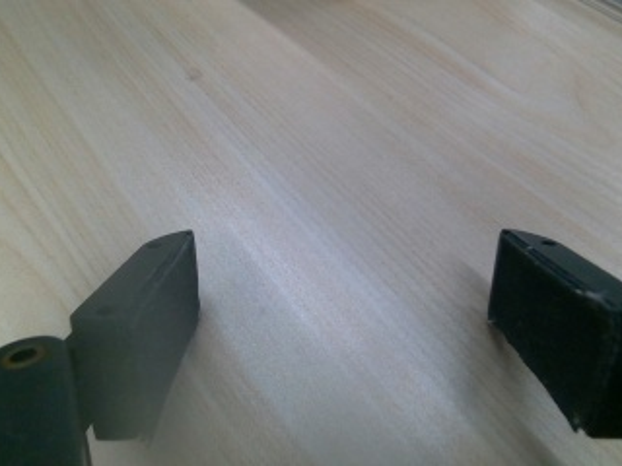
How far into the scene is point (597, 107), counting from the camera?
13.9cm
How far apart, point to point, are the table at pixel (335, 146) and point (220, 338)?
6.6cm
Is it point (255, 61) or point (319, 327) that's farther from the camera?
point (255, 61)
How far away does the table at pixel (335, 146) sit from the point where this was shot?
13.0cm
